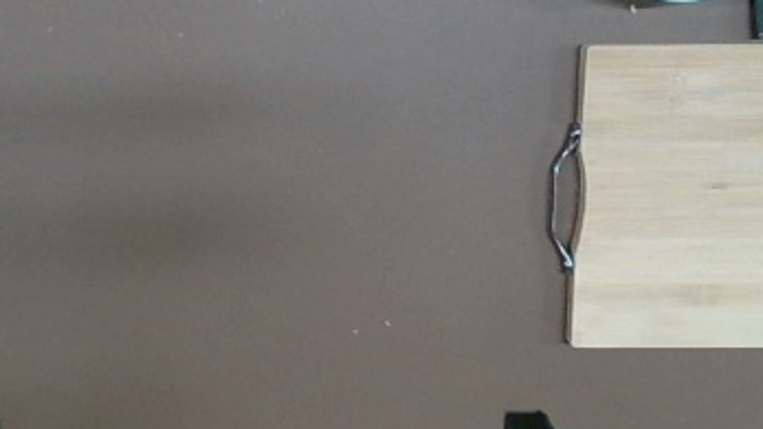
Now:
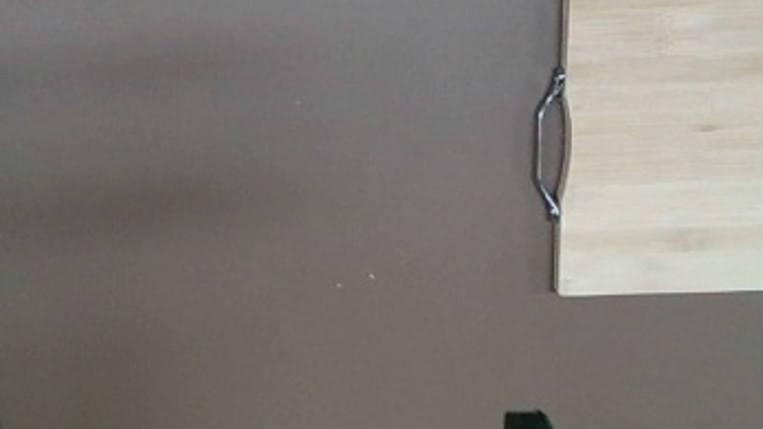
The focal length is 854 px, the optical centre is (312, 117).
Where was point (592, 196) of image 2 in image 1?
[605, 250]
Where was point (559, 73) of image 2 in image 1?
[575, 129]
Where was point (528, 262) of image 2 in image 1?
[542, 314]
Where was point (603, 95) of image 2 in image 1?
[617, 151]
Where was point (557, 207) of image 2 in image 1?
[571, 260]
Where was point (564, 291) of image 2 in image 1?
[576, 343]
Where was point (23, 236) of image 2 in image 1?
[47, 274]
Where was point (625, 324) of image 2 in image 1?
[636, 377]
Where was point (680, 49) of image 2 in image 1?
[692, 109]
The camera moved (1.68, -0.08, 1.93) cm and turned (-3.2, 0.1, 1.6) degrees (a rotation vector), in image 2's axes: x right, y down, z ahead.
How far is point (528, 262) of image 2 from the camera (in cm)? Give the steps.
Match in image 1: (542, 314)
Lens distortion: small
Corrected for the turn = (542, 314) rotated by (3.2, -0.1, -1.6) degrees = (543, 258)
Disparity in x = 543 - 528 = 15 px
Pixels from centre = 543 - 312 = 231 px
Depth = (focal length * move right - pixels from centre * move ahead) / disparity = (854 * 1.68 - 231 * 1.93) / 15 = (1434.72 - 445.83) / 15 = 988.89 / 15 = 65.9 cm
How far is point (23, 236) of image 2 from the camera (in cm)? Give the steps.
Match in image 1: (47, 274)
Lens distortion: small
Corrected for the turn = (47, 274) rotated by (3.2, -0.1, -1.6) degrees = (52, 232)
Disparity in x = 52 - 23 = 29 px
Pixels from centre = 52 - 312 = -260 px
Depth = (focal length * move right - pixels from centre * move ahead) / disparity = (854 * 1.68 - (-260) * 1.93) / 29 = (1434.72 - (-501.8)) / 29 = 1936.52 / 29 = 66.8 cm
